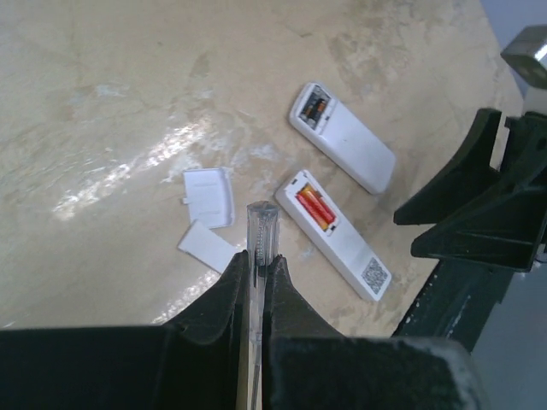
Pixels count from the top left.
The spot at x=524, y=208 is 15.0 cm above the table.
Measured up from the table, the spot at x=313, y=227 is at 1.8 cm.
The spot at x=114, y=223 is 0.0 cm above the table.
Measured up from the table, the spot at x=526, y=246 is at 14.4 cm.
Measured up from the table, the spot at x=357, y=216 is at 0.0 cm.
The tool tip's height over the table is 12.5 cm.
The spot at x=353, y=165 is 1.6 cm above the table.
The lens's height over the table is 25.9 cm.
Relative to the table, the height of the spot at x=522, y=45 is 16.7 cm.
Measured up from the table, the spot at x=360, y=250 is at 1.8 cm.
